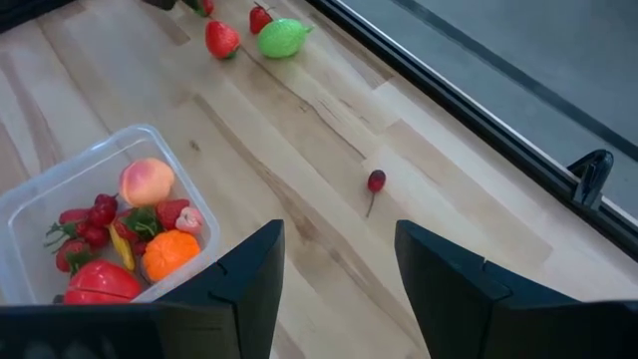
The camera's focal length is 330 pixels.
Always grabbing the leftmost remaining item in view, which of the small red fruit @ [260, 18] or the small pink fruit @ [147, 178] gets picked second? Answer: the small red fruit
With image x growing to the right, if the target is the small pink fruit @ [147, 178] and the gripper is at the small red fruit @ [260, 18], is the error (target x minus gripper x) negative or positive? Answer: negative
